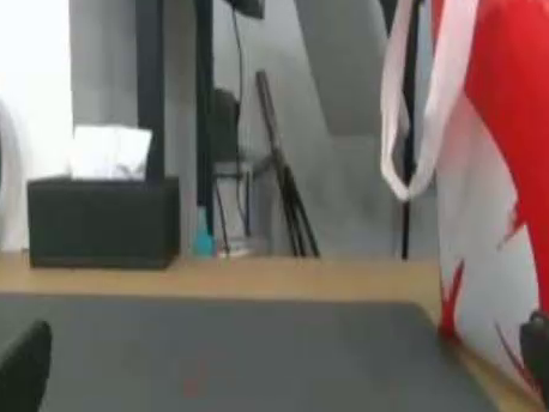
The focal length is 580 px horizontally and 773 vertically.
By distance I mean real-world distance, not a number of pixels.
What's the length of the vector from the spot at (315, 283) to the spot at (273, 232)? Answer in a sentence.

A string stretched from the spot at (315, 283) to the spot at (273, 232) would measure 266.6 cm.

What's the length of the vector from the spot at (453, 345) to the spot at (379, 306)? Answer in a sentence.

A string stretched from the spot at (453, 345) to the spot at (379, 306) would measure 13.2 cm.

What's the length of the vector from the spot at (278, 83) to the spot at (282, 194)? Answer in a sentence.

A string stretched from the spot at (278, 83) to the spot at (282, 194) would measure 54.1 cm.

